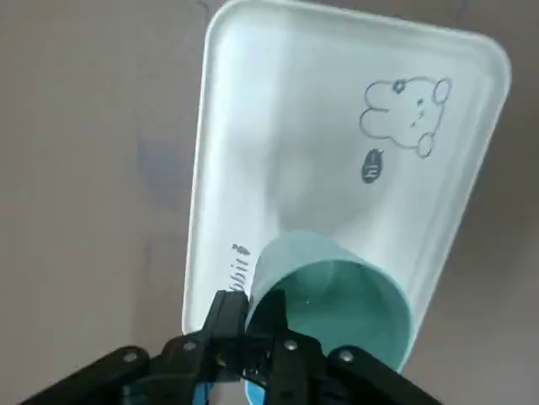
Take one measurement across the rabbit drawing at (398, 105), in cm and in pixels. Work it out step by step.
True span ≈ 6.3 cm
Edge pixels: (364, 95), (441, 119)
Apparent span = √((441 − 364)² + (119 − 95)²) = 81 px
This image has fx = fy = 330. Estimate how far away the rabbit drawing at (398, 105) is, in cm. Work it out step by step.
Depth = focal length × true span ÷ apparent span = 330 × 6.3 ÷ 81 = 25.7 cm
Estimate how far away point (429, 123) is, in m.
0.25
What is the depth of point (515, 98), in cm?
24.6
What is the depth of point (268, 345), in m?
0.11
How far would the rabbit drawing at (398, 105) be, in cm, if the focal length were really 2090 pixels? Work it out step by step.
Depth = focal length × true span ÷ apparent span = 2090 × 6.3 ÷ 81 = 162.6 cm
